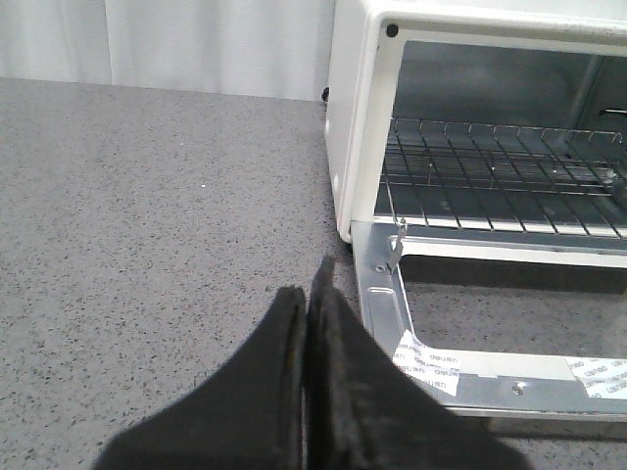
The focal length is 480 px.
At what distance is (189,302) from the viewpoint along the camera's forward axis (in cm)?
35.5

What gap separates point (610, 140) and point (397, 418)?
61.1 centimetres

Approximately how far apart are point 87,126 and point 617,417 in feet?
1.938

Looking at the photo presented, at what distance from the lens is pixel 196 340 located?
32.5 cm

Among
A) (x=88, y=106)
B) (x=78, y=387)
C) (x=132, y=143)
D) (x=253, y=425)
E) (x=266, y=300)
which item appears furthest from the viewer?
(x=88, y=106)

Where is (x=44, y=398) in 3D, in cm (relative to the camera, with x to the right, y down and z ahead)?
(-15.7, 10.7, 28.1)

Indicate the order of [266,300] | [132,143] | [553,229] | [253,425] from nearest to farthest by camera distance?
1. [253,425]
2. [266,300]
3. [553,229]
4. [132,143]

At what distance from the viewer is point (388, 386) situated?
7.5cm

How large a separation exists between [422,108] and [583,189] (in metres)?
0.204

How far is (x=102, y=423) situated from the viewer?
0.888ft

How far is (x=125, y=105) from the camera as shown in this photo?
25.73 inches

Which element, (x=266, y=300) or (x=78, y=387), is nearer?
(x=78, y=387)

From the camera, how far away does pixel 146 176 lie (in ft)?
1.643

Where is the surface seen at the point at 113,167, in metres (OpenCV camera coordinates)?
(-0.213, -0.048, 0.511)

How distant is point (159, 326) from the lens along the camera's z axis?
333 millimetres

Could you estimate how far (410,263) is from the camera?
0.411 meters

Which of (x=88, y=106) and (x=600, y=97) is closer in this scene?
(x=600, y=97)

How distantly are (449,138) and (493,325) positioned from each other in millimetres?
292

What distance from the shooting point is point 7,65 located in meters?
0.693

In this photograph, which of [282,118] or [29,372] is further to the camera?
[282,118]

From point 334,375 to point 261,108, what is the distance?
63.7 cm

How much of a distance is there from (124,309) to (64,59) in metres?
0.503

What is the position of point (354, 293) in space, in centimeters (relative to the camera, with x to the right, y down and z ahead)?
(3.1, 6.3, 37.5)
